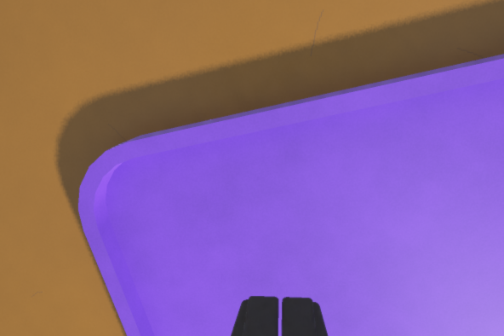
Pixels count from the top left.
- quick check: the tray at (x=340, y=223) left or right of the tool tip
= right
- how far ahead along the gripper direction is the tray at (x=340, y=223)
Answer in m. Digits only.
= 0.079
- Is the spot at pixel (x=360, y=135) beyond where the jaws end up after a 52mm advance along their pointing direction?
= Yes.
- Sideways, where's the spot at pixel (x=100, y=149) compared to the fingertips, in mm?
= 89 left
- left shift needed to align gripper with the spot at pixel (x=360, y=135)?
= No.
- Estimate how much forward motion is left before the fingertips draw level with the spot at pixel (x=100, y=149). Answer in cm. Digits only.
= 8.6
